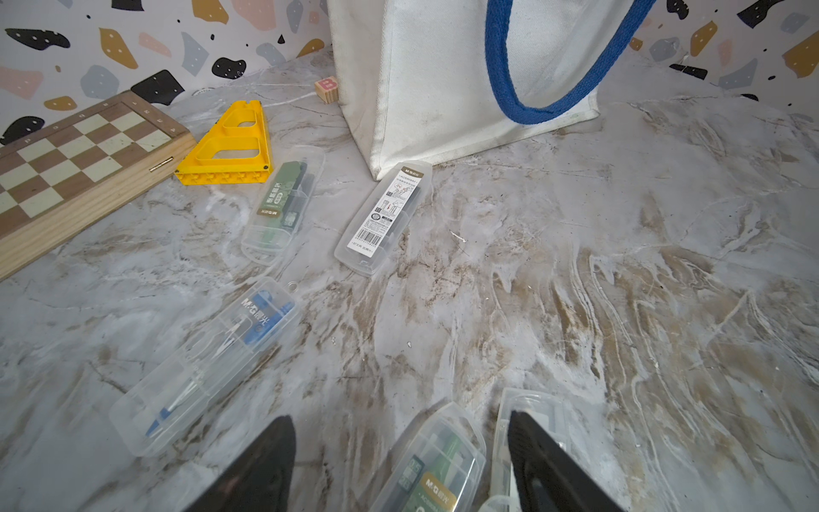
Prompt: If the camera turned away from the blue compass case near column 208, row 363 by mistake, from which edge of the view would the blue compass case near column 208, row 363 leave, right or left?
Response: left

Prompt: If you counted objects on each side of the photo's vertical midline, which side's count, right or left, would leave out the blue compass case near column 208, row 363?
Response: right

